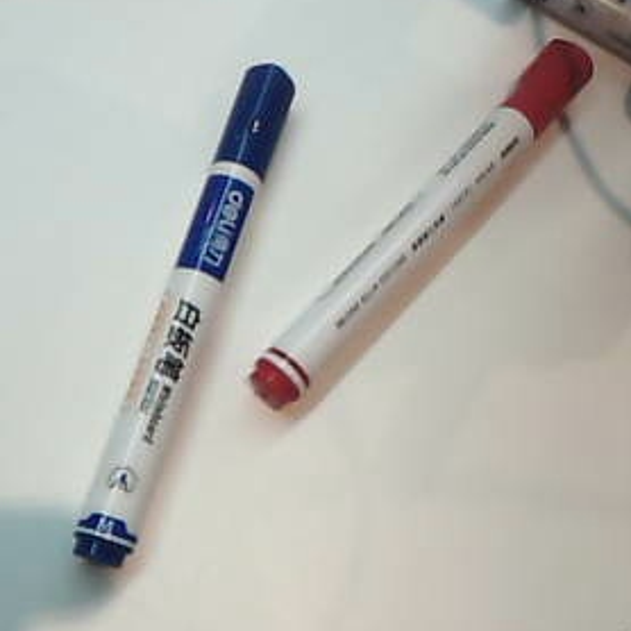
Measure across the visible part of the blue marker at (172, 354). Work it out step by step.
Real size: about 14.4 cm
Edge pixels: (96, 561), (279, 69)
Apparent size = sqrt((279 - 96)^2 + (561 - 69)^2) = 525 px
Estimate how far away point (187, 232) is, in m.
0.282
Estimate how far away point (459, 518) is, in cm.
29.2
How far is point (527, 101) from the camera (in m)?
0.307
